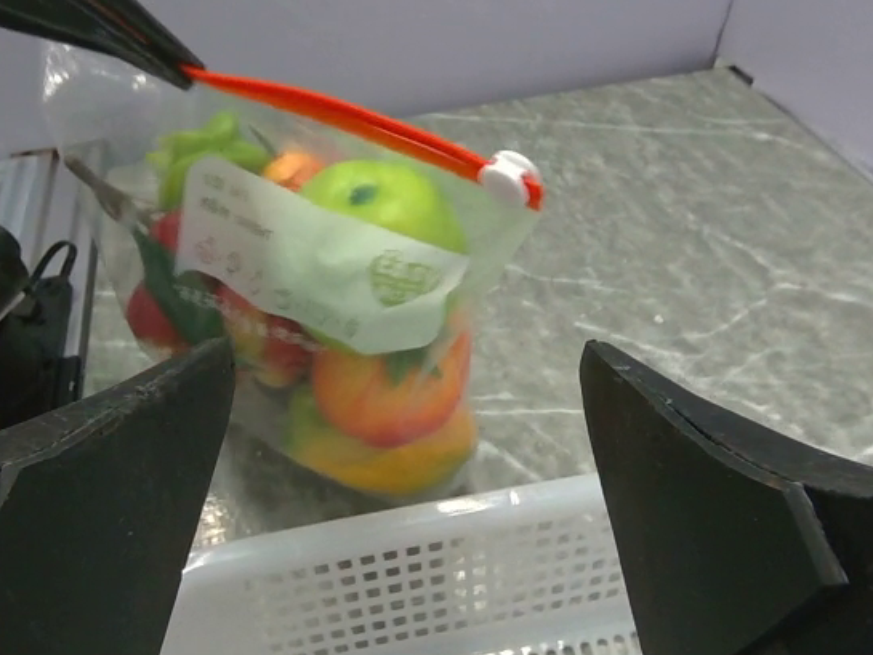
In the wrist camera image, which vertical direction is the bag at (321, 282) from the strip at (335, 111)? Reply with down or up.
down
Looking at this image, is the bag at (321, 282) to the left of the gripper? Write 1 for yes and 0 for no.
1
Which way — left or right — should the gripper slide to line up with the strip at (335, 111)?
left
